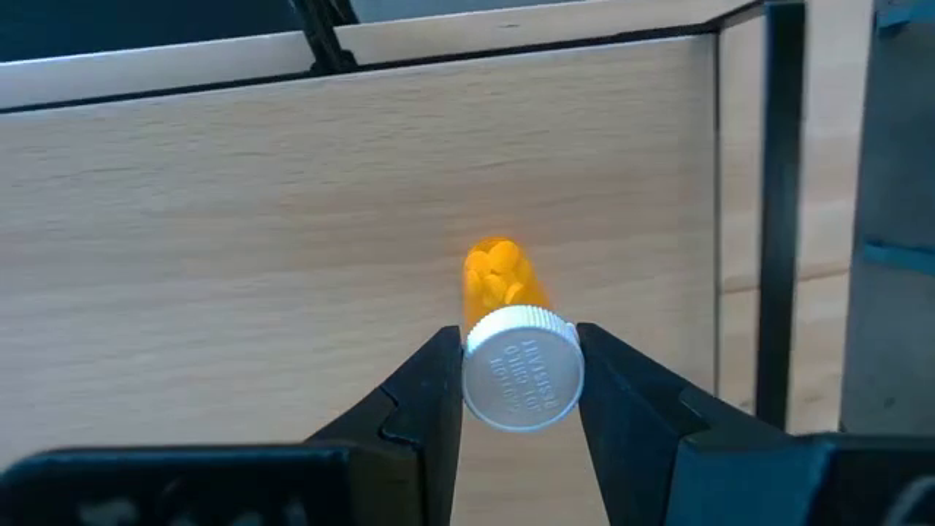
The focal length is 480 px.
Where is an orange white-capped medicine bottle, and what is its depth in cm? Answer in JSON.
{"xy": [523, 360], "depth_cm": 9.6}
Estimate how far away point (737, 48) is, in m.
0.150
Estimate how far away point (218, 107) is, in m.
0.140
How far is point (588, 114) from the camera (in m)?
0.151
